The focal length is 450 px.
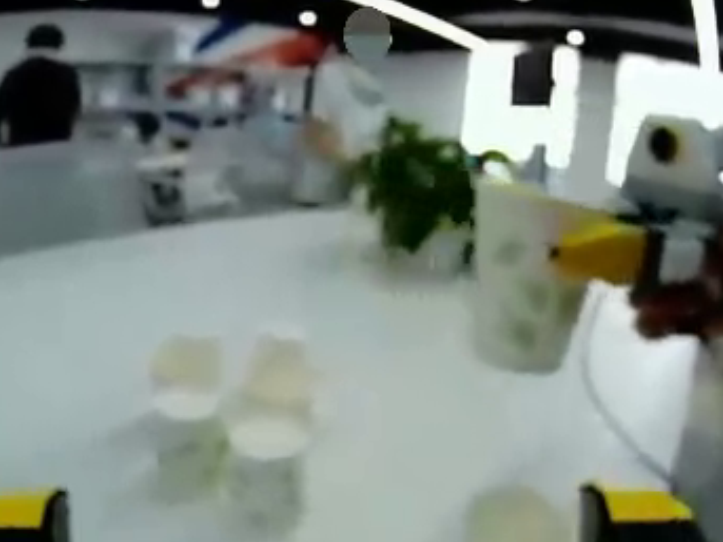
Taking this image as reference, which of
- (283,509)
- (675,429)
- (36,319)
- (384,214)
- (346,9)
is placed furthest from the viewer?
(346,9)

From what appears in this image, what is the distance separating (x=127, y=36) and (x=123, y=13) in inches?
11.88

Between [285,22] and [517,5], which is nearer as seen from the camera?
[517,5]

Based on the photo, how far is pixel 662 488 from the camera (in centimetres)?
35.6

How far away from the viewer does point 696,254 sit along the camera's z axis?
0.184 metres

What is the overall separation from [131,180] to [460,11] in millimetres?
5079

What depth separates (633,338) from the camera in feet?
2.380

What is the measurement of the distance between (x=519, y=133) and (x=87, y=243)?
558.6 cm

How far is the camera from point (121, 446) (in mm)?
354

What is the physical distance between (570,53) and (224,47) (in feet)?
14.153

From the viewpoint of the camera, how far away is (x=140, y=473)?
0.327 m

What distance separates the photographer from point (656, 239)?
7.03 inches

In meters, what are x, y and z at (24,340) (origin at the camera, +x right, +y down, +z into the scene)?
(-0.470, 0.091, 0.494)

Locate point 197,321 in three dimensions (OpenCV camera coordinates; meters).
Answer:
(-0.239, 0.073, 0.622)

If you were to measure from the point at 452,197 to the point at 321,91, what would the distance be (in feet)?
3.324

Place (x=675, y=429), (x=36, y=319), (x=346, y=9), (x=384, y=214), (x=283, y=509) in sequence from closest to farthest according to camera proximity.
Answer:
(x=283, y=509), (x=675, y=429), (x=36, y=319), (x=384, y=214), (x=346, y=9)

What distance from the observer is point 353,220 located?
1395 mm

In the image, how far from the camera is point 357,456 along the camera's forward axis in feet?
1.292

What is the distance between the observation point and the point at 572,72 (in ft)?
15.715

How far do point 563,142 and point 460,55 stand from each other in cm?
200.0

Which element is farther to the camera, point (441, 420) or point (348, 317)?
point (348, 317)

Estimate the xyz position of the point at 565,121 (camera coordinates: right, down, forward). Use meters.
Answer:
(2.573, -1.873, 4.980)
